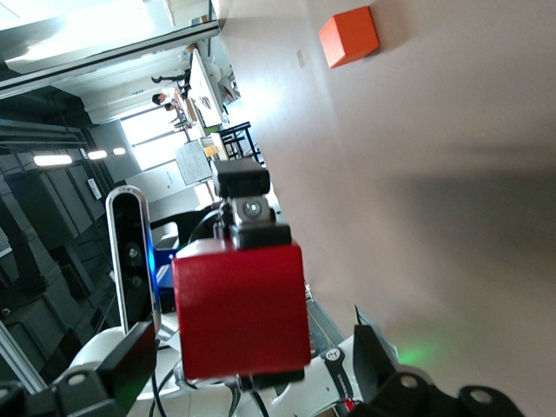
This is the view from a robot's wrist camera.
- I need to know which of pixel x=521, y=252 and pixel x=244, y=283 is farther from the camera. Reply in plain English.
- Measured from the camera, the farther of pixel x=521, y=252 and pixel x=244, y=283 is pixel x=521, y=252.
- How far does pixel x=307, y=344 lie from the point of view of this shot? Reply in plain English.
- The scene depth at pixel x=307, y=344 is 14.2 centimeters.
- Tell me which of pixel x=368, y=208 and the block at x=239, y=305 is more distant from the lens. Reply in plain English.
- Between pixel x=368, y=208 and the block at x=239, y=305, the greater distance from the camera belongs to pixel x=368, y=208.
